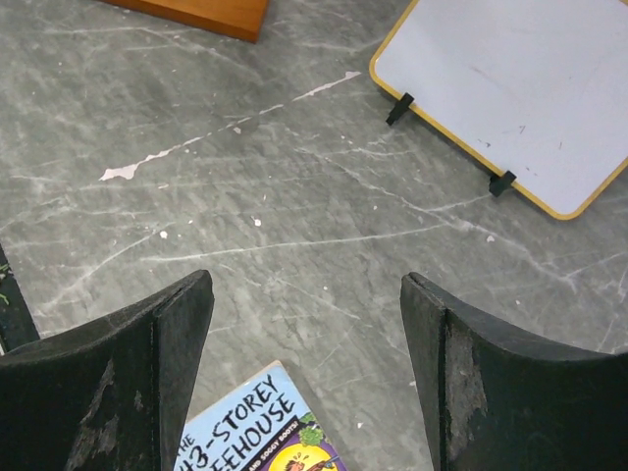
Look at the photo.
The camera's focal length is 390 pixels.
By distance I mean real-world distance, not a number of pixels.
distance from point 467,402 to point 100,386 - 3 in.
point 80,111 camera distance - 16 in.
point 217,426 z distance from camera - 13 in.
foreground pick, point 36,42 vs point 100,386 - Point 100,386.
